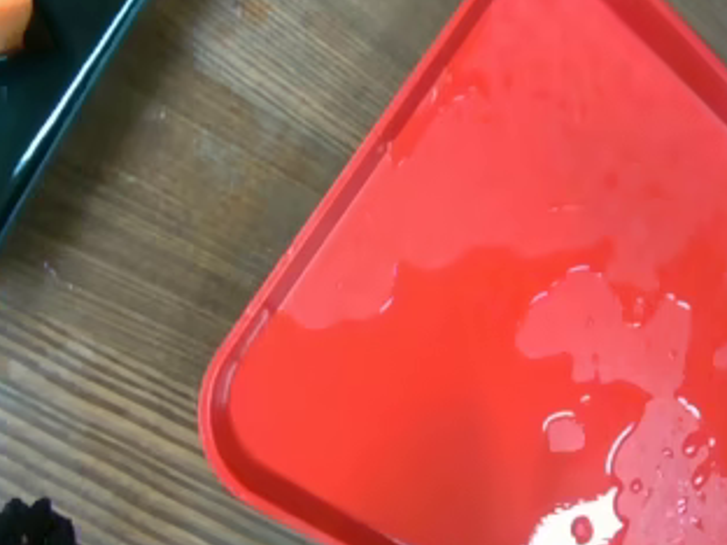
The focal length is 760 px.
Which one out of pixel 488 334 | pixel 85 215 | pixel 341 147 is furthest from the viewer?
pixel 488 334

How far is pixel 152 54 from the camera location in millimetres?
309

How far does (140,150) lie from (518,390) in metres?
0.200

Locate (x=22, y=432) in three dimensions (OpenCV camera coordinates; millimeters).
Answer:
(-131, 62, 309)

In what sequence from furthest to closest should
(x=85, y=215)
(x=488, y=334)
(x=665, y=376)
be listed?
(x=665, y=376), (x=488, y=334), (x=85, y=215)

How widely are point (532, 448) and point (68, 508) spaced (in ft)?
0.682

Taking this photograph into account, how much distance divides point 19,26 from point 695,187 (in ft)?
1.021

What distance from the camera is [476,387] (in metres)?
0.357

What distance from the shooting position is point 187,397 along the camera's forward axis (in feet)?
1.065

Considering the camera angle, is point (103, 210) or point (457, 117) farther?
point (457, 117)

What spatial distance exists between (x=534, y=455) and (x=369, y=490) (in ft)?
0.280

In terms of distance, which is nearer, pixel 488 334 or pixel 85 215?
pixel 85 215

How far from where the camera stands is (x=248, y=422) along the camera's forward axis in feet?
1.080

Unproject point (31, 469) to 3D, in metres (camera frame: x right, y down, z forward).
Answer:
(-0.128, 0.078, 0.312)

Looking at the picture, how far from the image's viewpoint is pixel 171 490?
0.326 meters

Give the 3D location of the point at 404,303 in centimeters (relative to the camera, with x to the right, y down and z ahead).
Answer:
(1.9, 1.5, 34.4)

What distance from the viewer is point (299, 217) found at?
0.330 meters

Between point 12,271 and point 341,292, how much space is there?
12.7 centimetres

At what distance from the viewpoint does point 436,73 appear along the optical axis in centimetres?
33.4

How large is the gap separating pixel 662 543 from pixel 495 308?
0.170 m

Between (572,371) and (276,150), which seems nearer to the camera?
(276,150)

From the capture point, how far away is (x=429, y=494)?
0.355m

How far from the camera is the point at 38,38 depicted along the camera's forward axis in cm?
29.6
